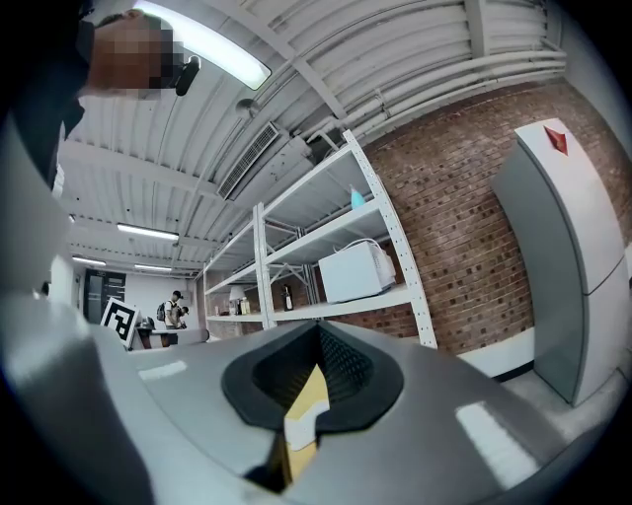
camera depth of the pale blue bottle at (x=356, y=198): 749 millimeters
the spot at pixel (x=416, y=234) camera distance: 1065 millimeters
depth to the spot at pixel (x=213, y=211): 2344 millimeters
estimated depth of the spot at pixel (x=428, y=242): 1004 millimeters
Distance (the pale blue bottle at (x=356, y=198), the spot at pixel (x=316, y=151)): 1126 millimeters
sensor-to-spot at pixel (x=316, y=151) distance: 1492 millimeters
